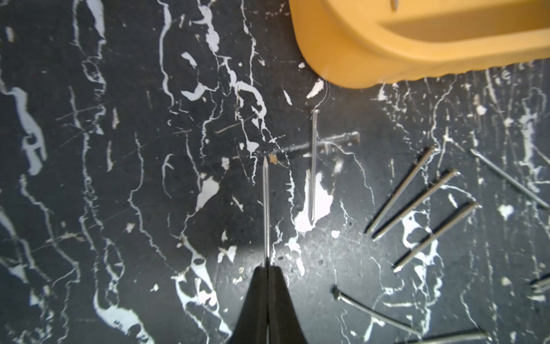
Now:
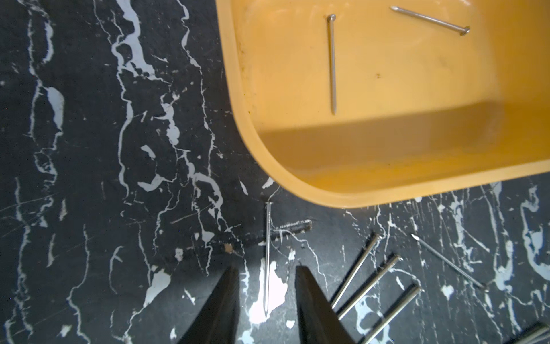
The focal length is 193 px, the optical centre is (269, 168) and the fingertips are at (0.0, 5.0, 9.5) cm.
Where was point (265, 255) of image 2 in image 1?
[310, 166]
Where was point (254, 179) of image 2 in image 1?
[298, 88]
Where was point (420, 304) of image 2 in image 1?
[473, 222]
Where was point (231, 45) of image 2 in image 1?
out of view
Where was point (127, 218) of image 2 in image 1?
[174, 127]
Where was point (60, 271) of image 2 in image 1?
[119, 175]
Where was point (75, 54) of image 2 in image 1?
out of view
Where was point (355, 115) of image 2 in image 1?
[418, 12]
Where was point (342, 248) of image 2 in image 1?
[391, 162]
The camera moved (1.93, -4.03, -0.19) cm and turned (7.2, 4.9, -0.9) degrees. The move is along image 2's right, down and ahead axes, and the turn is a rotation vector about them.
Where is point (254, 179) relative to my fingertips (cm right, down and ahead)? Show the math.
In image 1: (298, 88)
Lens distortion: small, but non-square pixels can throw off triangulation
Depth by eye ≈ 13.7 cm
Right of the camera = (x - centre x) · depth / focal length = (254 - 269) · 13.7 / 193 = -1.1 cm
Down from the camera = (y - centre y) · depth / focal length = (179 - 168) · 13.7 / 193 = 0.8 cm
From the fingertips = (right, down, depth) - fingertips = (-1.1, 0.8, 13.7) - (0.0, 5.0, 9.5) = (-1.1, -4.2, 4.2) cm
Would the fingertips close on that exact spot? no
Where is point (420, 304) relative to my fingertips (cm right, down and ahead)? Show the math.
In image 1: (473, 222)
Lens distortion: small, but non-square pixels can throw off triangulation
Depth by eye ≈ 14.7 cm
Right of the camera ≈ 11.6 cm
Down from the camera ≈ 9.7 cm
From the fingertips = (right, down, depth) - fingertips = (11.6, 9.7, 14.7) - (0.0, 5.0, 9.5) = (11.6, 4.7, 5.2) cm
Would the fingertips close on that exact spot? no
